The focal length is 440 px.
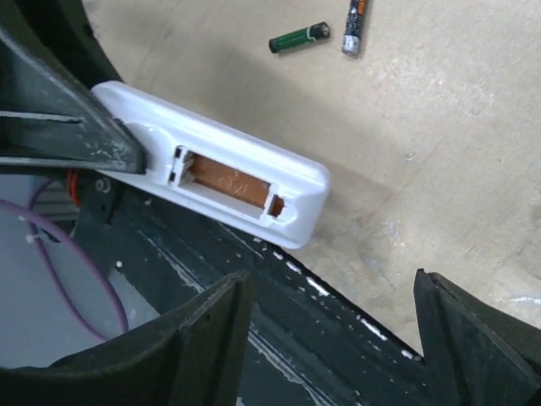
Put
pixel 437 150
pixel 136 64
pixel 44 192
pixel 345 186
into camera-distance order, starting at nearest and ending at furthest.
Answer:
pixel 437 150
pixel 345 186
pixel 136 64
pixel 44 192

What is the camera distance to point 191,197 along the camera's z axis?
23.3cm

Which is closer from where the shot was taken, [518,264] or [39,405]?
[39,405]

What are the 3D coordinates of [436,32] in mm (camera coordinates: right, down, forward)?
(91, -93, 227)

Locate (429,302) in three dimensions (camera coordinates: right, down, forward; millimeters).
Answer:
(47, 29, 123)

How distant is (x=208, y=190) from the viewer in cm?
23.3

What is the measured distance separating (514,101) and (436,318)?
0.469 feet

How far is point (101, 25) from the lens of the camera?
1.408ft

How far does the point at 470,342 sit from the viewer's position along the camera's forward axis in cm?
8.6

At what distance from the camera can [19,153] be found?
234mm

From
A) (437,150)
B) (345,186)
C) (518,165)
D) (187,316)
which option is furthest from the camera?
(345,186)

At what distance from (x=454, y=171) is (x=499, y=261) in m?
0.052

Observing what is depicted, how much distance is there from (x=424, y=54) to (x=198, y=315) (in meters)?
0.197

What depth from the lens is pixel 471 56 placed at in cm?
21.5

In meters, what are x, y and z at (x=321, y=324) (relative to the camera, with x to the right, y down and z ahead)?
(0.033, 0.078, 0.280)

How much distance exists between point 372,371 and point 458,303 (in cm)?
17.7

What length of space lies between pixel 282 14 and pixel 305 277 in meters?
0.176

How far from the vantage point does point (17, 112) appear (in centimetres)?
22.8

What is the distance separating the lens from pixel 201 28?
34.3 cm

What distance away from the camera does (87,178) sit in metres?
0.429

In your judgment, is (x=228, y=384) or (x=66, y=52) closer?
(x=228, y=384)

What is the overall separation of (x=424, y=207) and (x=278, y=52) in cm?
14.5

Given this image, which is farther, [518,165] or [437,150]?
[437,150]
